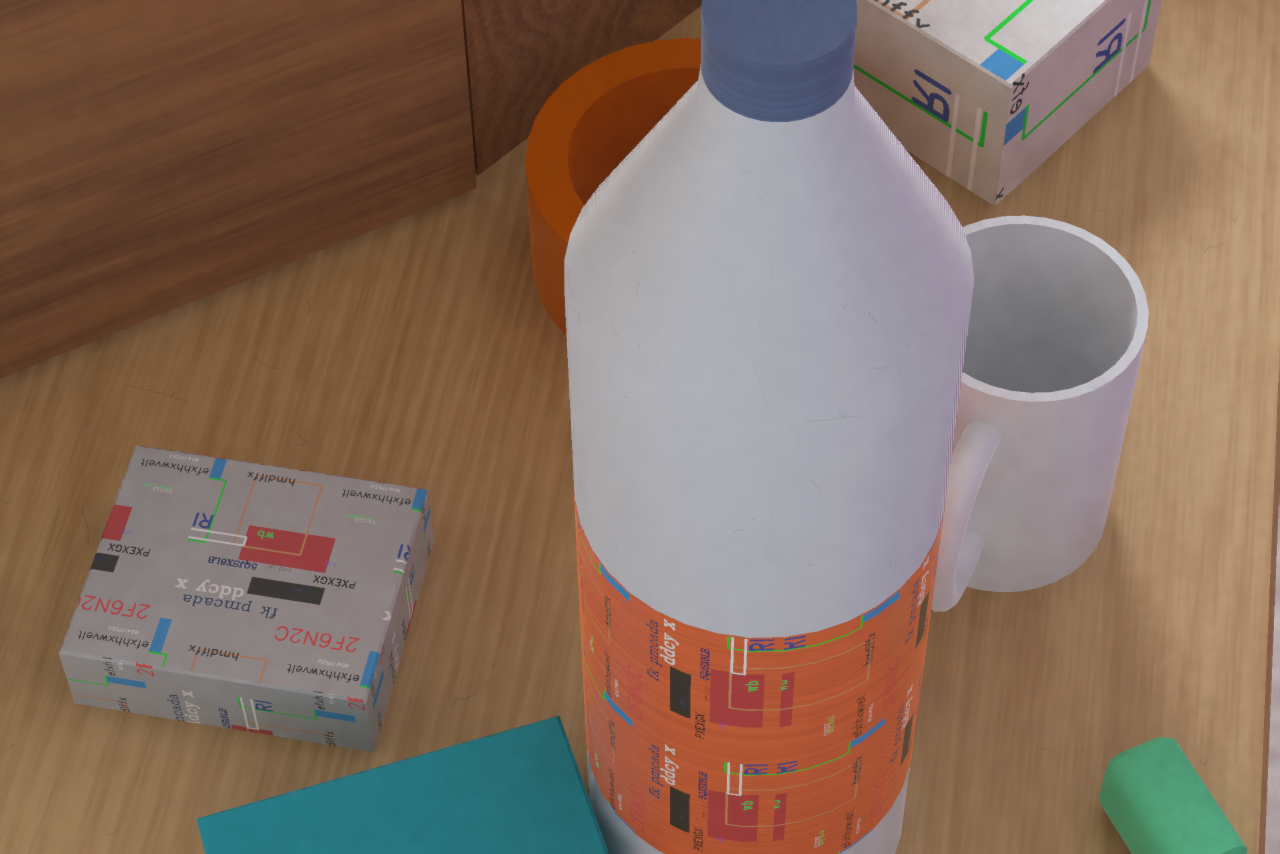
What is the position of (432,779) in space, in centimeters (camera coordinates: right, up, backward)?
(-5.6, -9.4, -75.9)

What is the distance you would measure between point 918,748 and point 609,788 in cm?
10.7

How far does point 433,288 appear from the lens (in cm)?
90.7

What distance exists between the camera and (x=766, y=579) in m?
0.62

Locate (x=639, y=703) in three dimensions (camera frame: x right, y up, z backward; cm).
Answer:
(0.0, -6.7, -68.8)

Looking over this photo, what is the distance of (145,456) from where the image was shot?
2.734 ft

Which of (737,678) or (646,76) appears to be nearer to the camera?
(737,678)

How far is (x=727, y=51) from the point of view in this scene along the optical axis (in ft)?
1.77

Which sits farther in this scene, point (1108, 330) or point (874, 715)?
point (1108, 330)

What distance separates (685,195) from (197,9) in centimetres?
28.7

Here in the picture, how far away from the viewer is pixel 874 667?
672 millimetres

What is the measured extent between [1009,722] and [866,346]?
259 mm

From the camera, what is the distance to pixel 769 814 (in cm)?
71.0

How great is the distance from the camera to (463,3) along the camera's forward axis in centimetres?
87.2

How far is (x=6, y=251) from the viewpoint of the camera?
844 millimetres

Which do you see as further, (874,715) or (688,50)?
(688,50)

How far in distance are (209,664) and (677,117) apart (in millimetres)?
283
